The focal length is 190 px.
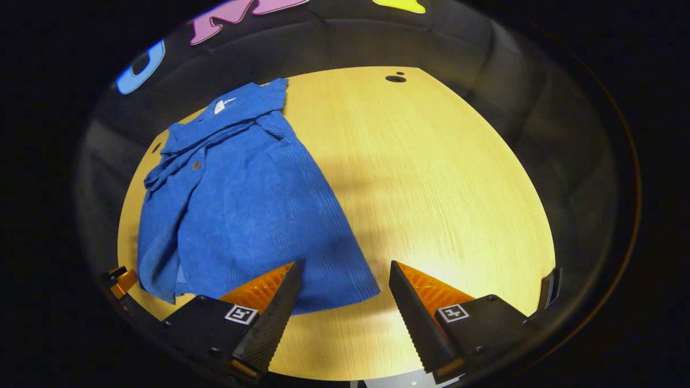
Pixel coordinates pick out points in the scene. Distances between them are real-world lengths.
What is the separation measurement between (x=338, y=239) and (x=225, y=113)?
44.9cm

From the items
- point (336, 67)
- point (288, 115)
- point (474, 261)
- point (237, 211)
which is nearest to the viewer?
point (474, 261)

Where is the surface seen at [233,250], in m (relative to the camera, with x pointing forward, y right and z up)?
(0.170, -0.128, -0.072)

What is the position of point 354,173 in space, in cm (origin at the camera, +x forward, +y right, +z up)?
(22.6, 1.2, 3.0)

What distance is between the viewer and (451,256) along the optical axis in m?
0.160

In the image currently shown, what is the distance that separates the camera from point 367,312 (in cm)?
14.0

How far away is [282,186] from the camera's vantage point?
0.207 metres

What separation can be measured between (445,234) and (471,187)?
0.086 m

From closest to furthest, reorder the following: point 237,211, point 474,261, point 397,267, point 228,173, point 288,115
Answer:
point 397,267 < point 474,261 < point 237,211 < point 228,173 < point 288,115

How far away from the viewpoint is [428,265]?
0.522ft

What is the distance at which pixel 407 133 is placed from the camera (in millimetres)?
258

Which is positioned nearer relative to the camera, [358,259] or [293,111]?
[358,259]

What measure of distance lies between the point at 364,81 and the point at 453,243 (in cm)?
43.6

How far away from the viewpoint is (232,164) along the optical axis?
9.65 inches

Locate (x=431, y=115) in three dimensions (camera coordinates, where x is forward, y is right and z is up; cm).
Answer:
(28.0, 16.0, 16.5)

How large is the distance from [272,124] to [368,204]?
22.2cm

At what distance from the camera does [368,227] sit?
18.8 centimetres

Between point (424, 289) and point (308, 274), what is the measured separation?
0.347ft

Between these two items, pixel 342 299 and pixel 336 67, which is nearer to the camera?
pixel 342 299

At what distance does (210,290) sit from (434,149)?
1.188ft

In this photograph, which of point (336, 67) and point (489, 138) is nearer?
point (489, 138)

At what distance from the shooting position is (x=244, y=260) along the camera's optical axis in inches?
6.39

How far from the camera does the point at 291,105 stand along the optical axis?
0.336 meters
